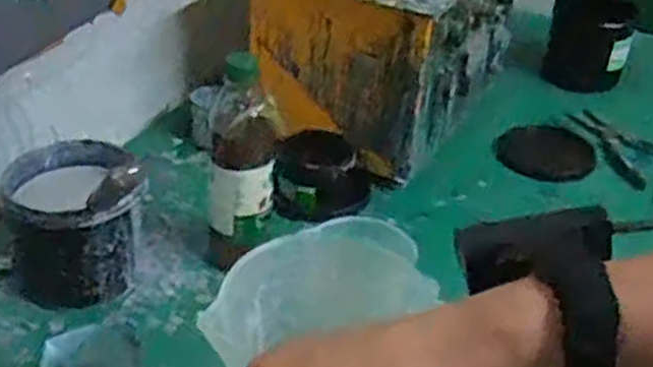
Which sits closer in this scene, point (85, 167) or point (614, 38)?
point (85, 167)

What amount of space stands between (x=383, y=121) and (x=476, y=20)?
18.1 centimetres

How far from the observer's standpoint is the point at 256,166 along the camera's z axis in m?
0.754

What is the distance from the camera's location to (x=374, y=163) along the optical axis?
0.987 metres

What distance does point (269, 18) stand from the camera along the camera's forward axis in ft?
3.096

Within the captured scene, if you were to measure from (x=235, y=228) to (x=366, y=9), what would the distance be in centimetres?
29.3

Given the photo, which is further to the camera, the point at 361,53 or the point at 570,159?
the point at 570,159

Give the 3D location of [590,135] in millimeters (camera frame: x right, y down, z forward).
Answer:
(365, -66, 1106)

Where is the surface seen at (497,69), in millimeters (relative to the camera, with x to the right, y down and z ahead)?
(249, -165, 1160)

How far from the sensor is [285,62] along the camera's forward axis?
38.08 inches

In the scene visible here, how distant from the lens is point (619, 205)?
100.6cm

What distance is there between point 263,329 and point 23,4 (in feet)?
1.585

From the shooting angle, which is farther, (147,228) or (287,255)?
(147,228)

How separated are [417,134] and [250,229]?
0.275 m

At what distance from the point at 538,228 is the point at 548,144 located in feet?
2.529

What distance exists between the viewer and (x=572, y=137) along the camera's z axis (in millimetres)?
1105

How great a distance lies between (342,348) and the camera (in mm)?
319

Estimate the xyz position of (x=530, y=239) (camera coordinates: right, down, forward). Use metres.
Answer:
(0.091, 0.025, 0.359)

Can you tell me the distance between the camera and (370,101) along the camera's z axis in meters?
0.950

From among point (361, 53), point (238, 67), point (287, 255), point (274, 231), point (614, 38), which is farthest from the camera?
point (614, 38)

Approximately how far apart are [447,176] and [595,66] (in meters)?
0.456

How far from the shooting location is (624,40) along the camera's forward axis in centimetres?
125.1

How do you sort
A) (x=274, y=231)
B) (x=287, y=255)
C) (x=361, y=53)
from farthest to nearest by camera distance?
(x=361, y=53) > (x=274, y=231) > (x=287, y=255)
